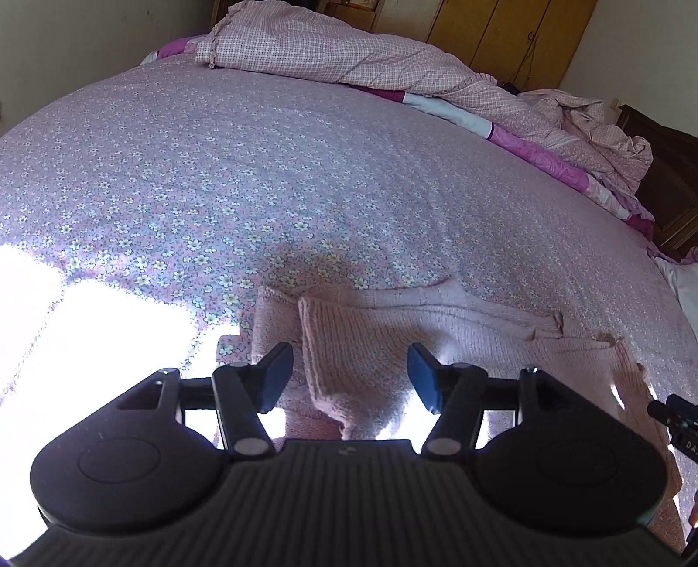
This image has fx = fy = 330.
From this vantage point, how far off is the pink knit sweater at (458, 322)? about 26.8 cm
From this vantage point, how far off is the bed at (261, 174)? about 34.2 cm
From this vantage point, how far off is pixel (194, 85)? about 49.9 cm
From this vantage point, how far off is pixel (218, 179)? about 31.4 cm
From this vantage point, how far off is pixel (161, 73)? about 52.8 cm
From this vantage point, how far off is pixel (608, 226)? about 75.7 cm
